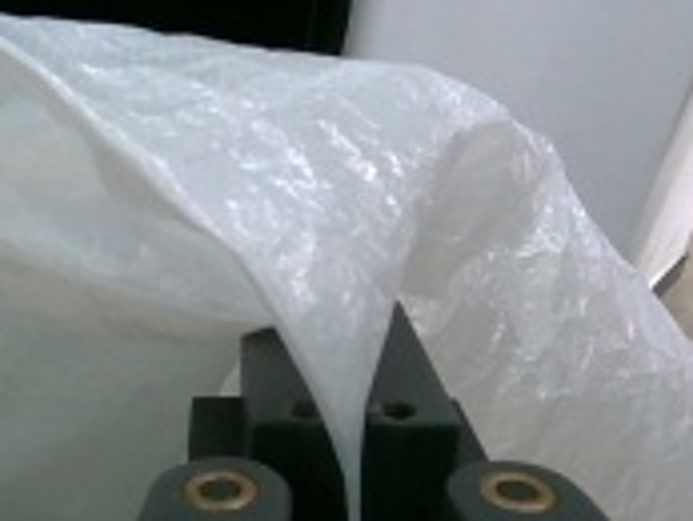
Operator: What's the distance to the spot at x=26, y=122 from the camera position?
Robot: Around 0.129 m.
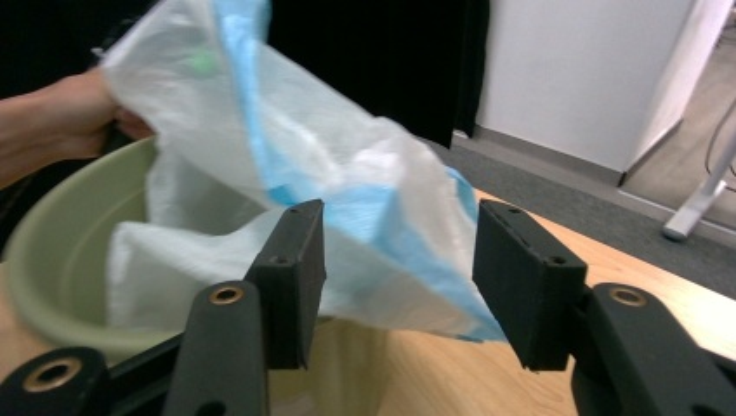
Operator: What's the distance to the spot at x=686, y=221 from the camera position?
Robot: Around 1.353 m.
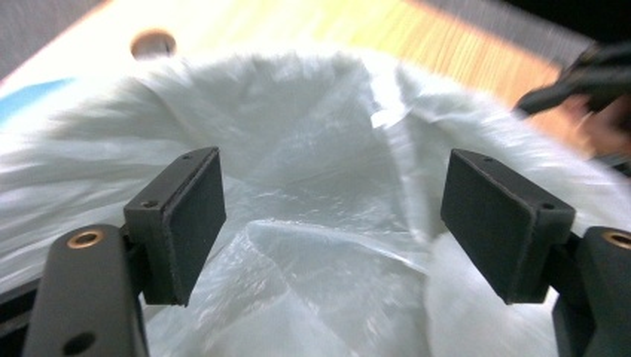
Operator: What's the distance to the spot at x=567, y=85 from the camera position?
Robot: Around 0.247 m.
